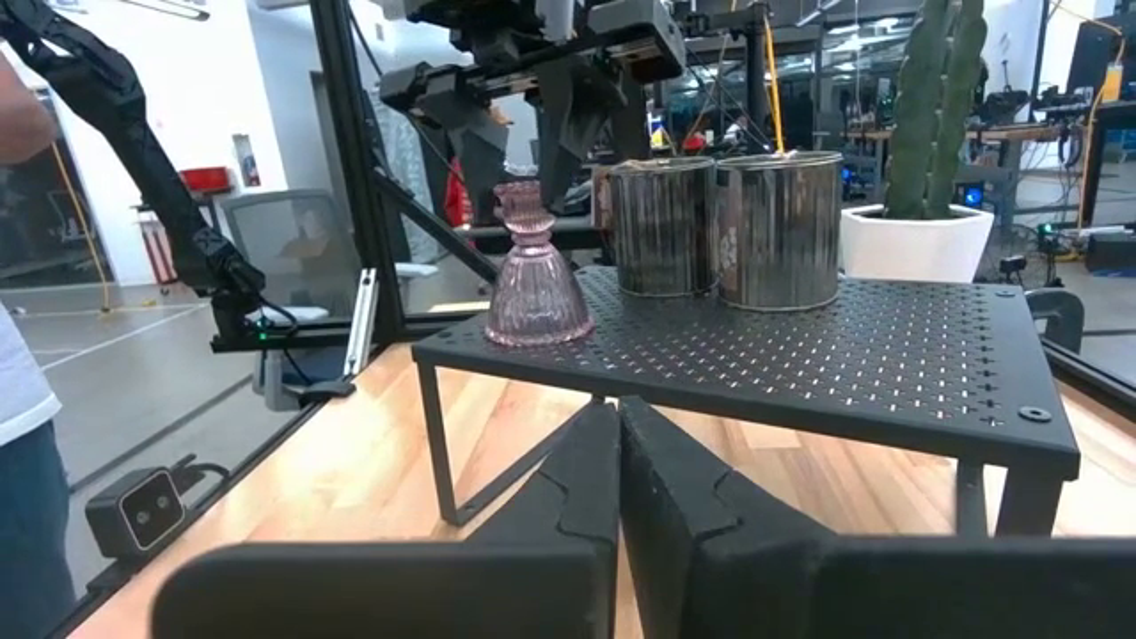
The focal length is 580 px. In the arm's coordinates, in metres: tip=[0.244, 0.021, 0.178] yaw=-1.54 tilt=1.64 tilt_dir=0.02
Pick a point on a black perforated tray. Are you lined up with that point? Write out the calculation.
Black perforated tray: at (909, 370)
Spot straight below the gripper: below the image
Gap right in the image ≈ 0.142 m
Gap up in the image ≈ 0.145 m
Image right, in the arm's axes = (cos(yaw), sin(yaw)) = (cos(-1.54), sin(-1.54)) = (0.031, -1.000)
Image up, in the arm's axes = (-sin(yaw), cos(yaw)) = (1.000, 0.031)
Move = gap right * image right + gap up * image up = 0.142 * (0.031, -1.000) + 0.145 * (1.000, 0.031) = (0.149, -0.138) m
Target = tip + move = (0.244, 0.021) + (0.149, -0.138) = (0.393, -0.117) m
Distance to move = sqrt(0.149^2 + (-0.138)^2) = 0.203 m
Lined up (within 0.02 m)? 0.203 >= 0.02, so no
